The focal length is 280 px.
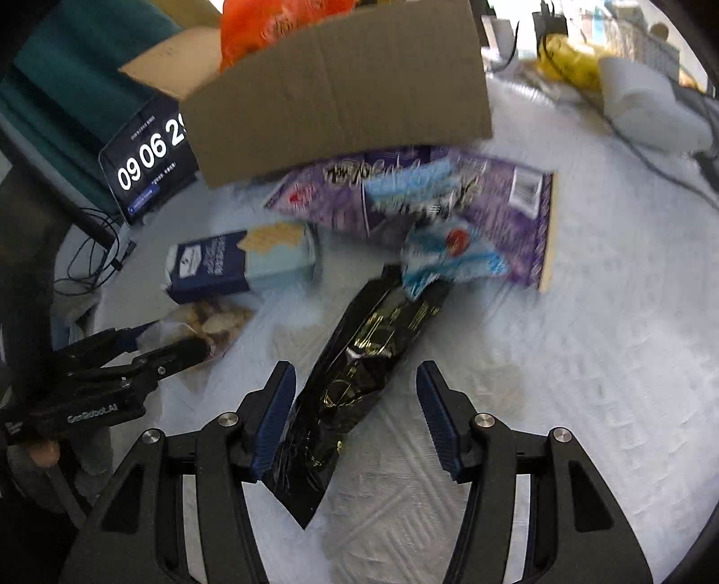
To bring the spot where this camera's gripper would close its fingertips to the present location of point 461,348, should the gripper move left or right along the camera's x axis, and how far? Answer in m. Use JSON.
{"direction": "right", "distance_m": 0.053}

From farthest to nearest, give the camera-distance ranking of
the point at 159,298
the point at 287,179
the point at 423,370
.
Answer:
the point at 159,298 → the point at 287,179 → the point at 423,370

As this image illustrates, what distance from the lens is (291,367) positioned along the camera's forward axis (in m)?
0.11

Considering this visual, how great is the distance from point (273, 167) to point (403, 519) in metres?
0.27

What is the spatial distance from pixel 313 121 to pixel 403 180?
0.10 meters

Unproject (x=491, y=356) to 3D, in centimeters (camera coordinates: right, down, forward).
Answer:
(6.8, 3.1, 12.5)

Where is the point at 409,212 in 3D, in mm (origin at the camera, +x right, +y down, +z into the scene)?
(29, -43, 139)

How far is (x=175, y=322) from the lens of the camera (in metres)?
0.17

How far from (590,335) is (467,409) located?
9.1 cm

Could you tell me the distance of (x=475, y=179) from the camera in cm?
16.4

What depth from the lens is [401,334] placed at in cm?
12.9

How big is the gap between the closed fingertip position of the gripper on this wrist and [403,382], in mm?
26

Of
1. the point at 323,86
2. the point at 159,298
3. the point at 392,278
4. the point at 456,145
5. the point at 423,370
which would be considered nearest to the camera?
the point at 423,370

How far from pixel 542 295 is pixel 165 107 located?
1.759ft

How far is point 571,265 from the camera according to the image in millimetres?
125

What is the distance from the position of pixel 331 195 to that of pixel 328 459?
16.6 cm

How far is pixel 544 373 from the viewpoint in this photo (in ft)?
0.36

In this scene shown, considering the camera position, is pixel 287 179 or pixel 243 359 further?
pixel 287 179

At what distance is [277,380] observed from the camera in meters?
0.10

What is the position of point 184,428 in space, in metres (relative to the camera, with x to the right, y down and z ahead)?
(-0.133, 0.105, 0.168)

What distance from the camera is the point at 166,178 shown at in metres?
0.35

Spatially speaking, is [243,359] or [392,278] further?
[243,359]

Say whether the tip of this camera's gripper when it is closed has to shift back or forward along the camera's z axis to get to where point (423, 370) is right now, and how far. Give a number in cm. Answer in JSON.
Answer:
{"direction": "back", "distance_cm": 2.3}

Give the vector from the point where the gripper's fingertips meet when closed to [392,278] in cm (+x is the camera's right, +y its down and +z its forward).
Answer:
(1.8, -4.5, 1.2)

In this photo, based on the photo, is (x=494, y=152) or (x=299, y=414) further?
(x=494, y=152)

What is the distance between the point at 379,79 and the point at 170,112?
0.37 meters

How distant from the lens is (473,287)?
14.4cm
